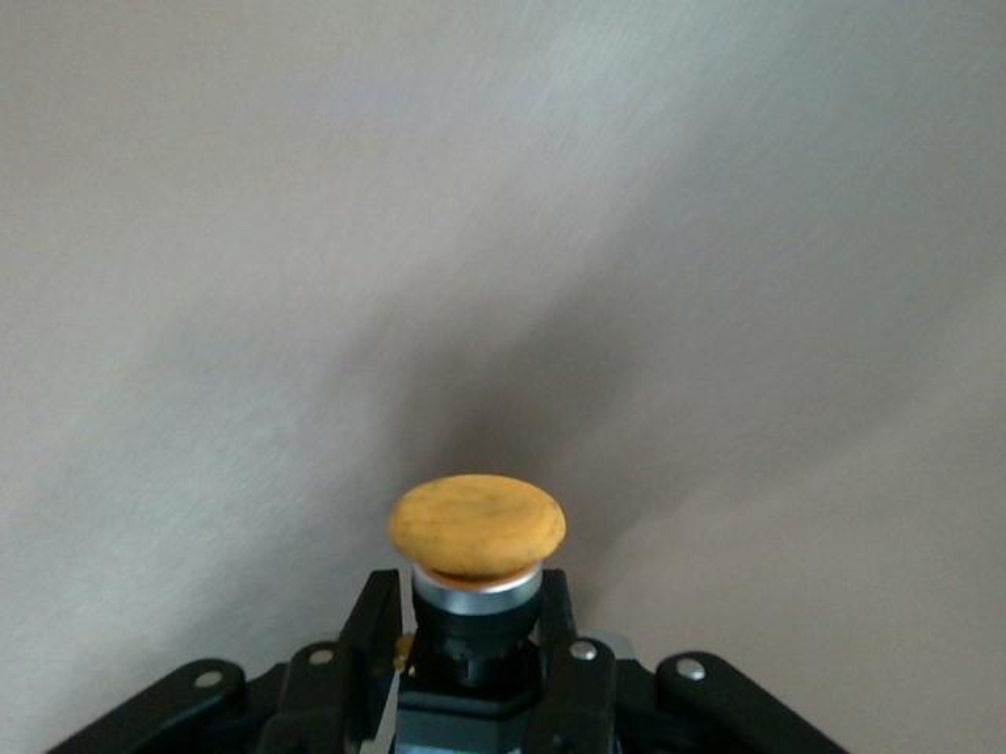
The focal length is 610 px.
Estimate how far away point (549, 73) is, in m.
0.151
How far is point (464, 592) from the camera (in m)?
0.124
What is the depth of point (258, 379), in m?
0.167
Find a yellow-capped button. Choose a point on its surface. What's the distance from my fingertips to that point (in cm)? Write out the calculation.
Where the fingertips would meet: pixel (466, 600), depth ≈ 16.4 cm
Yellow-capped button: pixel (480, 527), depth ≈ 12.5 cm
Forward = object depth − fingertip depth = 12.5 − 16.4 = -3.9 cm
Right of the fingertips ≈ 0.5 cm
Down from the fingertips ≈ -2.9 cm
Total distance = √(forward² + right² + down²) = √((-3.9)² + 0.5² + (-2.9)²) = 4.9 cm
